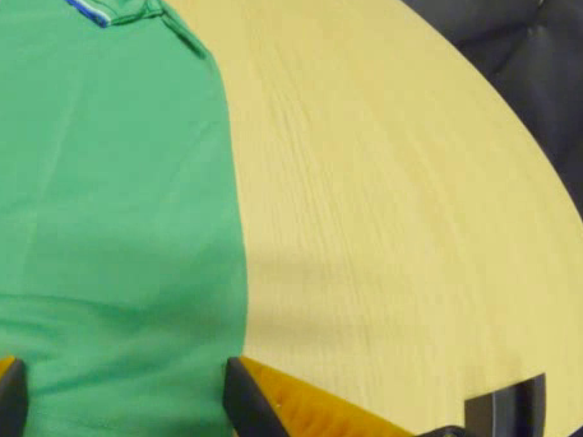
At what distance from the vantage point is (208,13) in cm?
34.0

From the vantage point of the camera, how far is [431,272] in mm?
219

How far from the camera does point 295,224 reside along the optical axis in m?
0.204

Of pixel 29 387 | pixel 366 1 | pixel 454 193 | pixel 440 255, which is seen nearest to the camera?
pixel 29 387

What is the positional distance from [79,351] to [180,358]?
0.038 meters

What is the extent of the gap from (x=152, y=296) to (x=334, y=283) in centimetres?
8.4

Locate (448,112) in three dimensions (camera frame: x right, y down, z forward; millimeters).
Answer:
(154, -102, 349)

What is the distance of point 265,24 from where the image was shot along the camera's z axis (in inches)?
13.93

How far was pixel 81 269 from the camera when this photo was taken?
0.149 m

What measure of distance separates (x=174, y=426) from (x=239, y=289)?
2.71 inches

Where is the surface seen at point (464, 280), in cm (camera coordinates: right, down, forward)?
(10.7, 4.0, 22.5)

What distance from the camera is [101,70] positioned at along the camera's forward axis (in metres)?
0.234

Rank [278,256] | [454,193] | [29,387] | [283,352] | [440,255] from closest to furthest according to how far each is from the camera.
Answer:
[29,387] → [283,352] → [278,256] → [440,255] → [454,193]

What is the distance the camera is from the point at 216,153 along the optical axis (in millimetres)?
217

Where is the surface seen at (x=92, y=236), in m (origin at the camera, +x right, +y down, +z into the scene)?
(-0.084, 0.009, 0.160)

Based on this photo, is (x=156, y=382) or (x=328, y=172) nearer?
(x=156, y=382)

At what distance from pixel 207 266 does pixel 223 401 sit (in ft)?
0.214

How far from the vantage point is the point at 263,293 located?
174 mm

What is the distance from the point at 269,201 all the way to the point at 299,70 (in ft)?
0.519

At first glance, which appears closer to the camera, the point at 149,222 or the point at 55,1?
the point at 149,222

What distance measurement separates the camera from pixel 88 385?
0.124 meters
